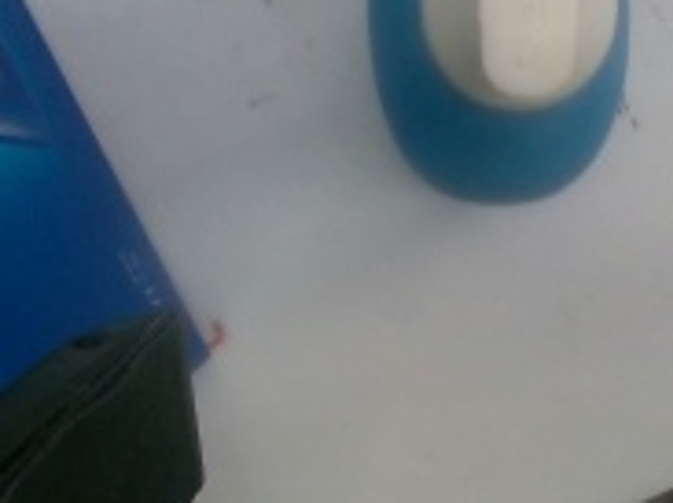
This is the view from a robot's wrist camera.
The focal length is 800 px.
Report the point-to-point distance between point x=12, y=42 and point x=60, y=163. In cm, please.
4.6 cm.
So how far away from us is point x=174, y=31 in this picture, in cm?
32.3 cm.
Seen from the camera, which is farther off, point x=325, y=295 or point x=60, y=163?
Point x=325, y=295.
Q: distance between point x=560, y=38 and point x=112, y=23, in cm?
24.0 cm.
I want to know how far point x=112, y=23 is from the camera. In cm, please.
32.5 cm.
